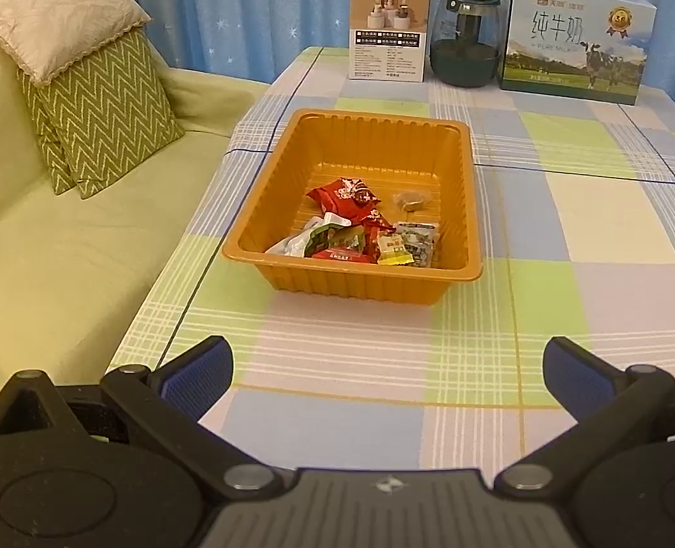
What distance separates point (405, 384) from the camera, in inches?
About 14.6 in.

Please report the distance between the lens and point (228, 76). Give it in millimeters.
Roughly 1250 mm.

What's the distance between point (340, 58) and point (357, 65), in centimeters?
Estimated: 11.5 cm.

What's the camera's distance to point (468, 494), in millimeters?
59 mm from the camera.

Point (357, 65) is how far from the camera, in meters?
Somewhere near 0.775 m.

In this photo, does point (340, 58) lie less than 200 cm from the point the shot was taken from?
yes

